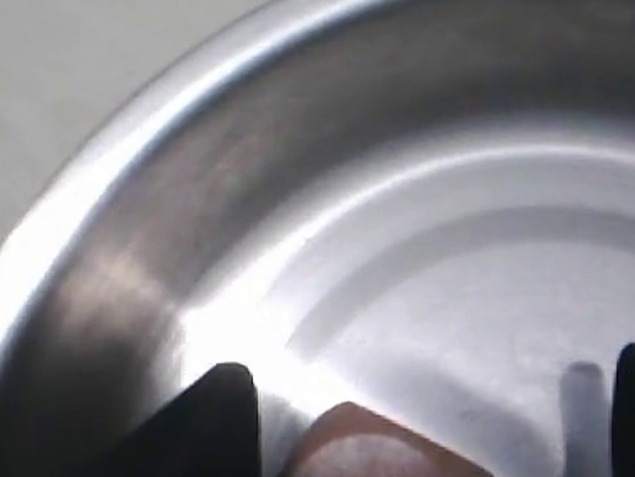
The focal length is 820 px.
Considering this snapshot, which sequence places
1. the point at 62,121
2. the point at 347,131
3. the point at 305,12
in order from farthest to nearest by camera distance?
the point at 62,121, the point at 347,131, the point at 305,12

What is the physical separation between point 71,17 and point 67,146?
0.031 m

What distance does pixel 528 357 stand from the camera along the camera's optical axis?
5.83 inches

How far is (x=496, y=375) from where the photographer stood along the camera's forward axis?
5.82 inches

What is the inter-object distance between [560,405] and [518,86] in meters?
0.059

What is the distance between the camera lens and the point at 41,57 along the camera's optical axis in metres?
0.185

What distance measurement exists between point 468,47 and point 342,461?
0.073m

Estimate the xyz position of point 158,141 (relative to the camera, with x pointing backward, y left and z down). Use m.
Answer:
(-0.129, 0.024, -0.015)

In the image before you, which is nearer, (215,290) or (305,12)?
(305,12)

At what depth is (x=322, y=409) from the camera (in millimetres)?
150

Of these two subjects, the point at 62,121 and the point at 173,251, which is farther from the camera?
the point at 62,121

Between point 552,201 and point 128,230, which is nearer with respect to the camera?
point 128,230

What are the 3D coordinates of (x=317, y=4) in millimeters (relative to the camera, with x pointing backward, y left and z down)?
(-130, 0, -37)

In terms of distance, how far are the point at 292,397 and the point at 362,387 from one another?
0.013m

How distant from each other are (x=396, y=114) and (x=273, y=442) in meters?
0.063

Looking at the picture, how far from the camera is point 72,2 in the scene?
188 mm

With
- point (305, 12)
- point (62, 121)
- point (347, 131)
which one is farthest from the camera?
point (62, 121)

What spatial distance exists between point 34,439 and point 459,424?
0.069 m

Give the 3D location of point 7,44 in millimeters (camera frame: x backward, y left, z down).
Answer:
(-187, 67, -42)

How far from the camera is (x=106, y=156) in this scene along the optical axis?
0.416 feet

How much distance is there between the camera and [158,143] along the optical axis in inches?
5.09

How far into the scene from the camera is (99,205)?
127 mm

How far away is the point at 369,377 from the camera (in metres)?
0.151
